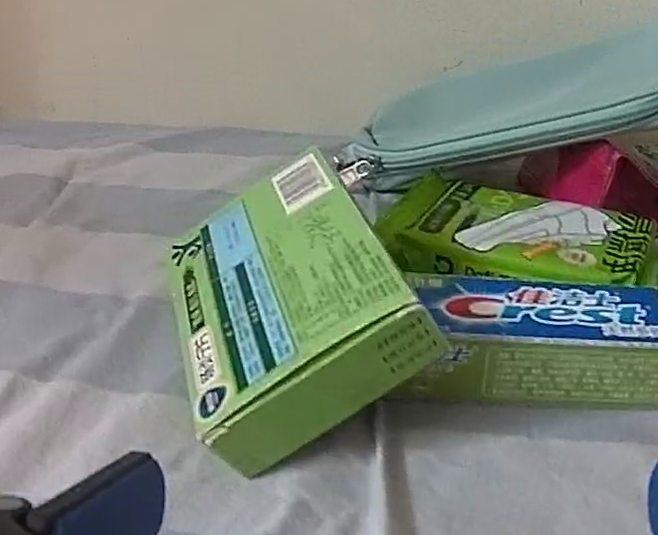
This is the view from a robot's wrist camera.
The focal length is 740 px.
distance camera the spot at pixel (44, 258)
343 millimeters.
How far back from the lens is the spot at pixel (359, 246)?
236 millimeters.
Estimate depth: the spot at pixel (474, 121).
392 millimeters.
